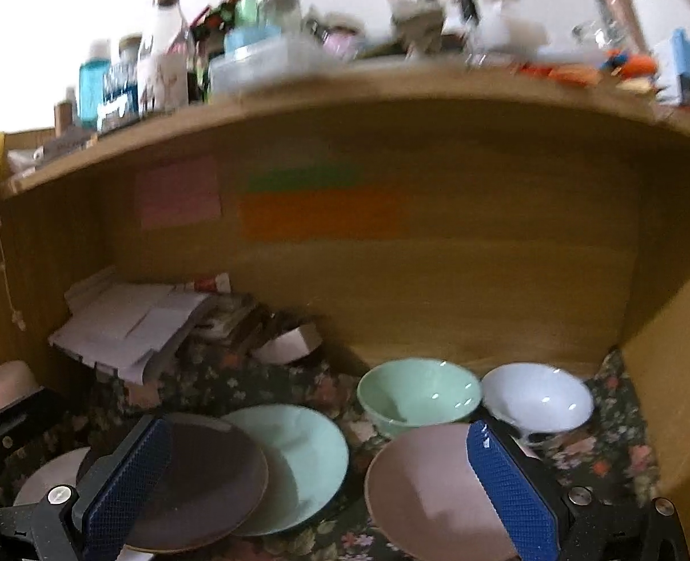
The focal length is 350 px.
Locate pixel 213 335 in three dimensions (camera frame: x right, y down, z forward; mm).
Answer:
(-150, 62, 381)

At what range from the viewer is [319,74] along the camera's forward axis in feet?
0.549

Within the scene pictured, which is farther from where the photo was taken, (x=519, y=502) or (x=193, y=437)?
(x=193, y=437)

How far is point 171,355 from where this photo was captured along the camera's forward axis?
0.348 metres

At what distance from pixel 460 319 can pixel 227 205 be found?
0.337 metres

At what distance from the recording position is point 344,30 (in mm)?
286

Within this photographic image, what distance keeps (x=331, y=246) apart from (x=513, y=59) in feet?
0.997

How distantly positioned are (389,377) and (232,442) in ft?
0.691

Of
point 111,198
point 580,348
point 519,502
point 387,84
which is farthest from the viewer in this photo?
point 111,198

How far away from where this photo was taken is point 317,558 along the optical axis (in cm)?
22.1

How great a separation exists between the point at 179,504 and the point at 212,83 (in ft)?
1.155

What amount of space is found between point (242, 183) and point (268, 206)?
0.155 ft

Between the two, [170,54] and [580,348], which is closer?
[170,54]

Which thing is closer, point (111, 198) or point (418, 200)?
point (418, 200)

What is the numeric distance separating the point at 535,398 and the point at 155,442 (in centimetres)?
44.6

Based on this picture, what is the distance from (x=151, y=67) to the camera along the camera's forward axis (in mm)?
215

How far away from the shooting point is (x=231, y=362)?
37.4 cm

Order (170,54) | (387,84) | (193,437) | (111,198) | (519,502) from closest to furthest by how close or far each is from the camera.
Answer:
(519,502)
(387,84)
(170,54)
(193,437)
(111,198)

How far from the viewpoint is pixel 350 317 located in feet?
1.520

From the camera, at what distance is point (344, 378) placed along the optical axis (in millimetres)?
421

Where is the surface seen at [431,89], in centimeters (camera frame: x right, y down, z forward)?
(4.7, -10.2, 16.5)

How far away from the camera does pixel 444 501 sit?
0.268 m

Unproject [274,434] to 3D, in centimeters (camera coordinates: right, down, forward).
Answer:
(-8.0, 17.6, 37.3)
